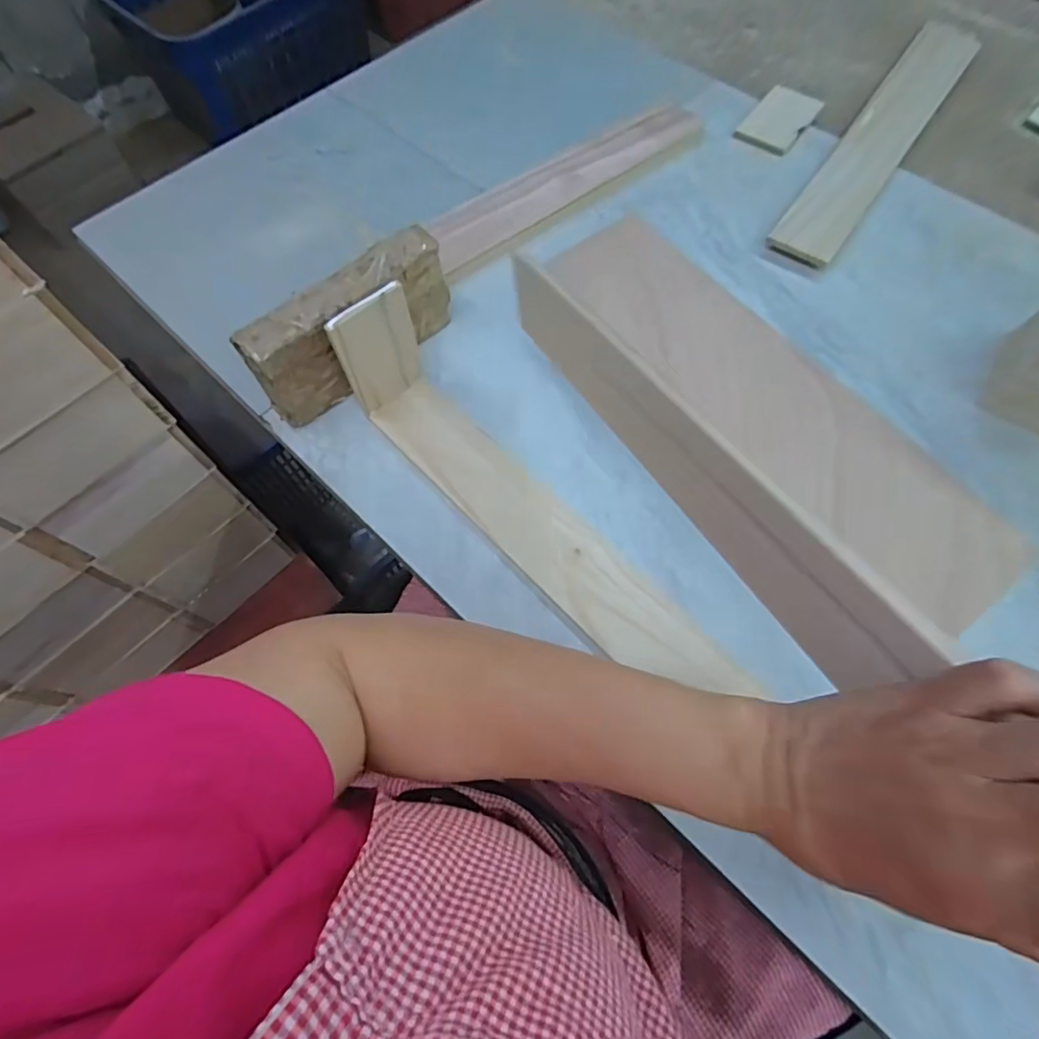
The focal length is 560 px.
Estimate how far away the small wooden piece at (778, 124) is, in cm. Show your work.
Opposite edges: (734, 135), (823, 103)
Actual size ≈ 12.9 cm
Size in the image = √((823 − 734)² + (135 − 103)²) = 95 px
Depth = focal length × actual size ÷ size in the image = 560 × 12.9 ÷ 95 = 76.0 cm
